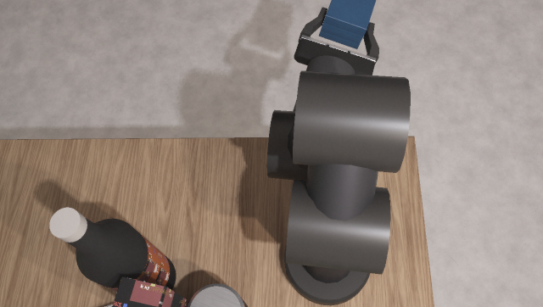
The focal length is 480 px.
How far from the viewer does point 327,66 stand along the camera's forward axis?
689mm

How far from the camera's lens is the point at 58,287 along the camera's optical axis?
72.8 cm

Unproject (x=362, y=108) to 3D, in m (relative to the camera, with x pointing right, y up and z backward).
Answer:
(0.083, 0.041, -0.444)

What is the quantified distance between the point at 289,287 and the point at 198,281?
0.14 meters

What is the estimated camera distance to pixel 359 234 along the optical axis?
49.5 centimetres

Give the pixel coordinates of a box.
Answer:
[151,305]

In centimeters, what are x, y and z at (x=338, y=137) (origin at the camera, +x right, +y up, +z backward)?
(6.1, 1.4, -44.9)

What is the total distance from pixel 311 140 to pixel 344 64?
27.5cm

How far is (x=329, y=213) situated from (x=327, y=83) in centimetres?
13.3

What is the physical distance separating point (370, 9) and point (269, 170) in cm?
30.8

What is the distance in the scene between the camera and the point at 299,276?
685mm

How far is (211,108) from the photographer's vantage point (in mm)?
1780

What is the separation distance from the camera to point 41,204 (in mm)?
785

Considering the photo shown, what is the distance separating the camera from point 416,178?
0.77 metres

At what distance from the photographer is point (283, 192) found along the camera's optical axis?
77.4 centimetres
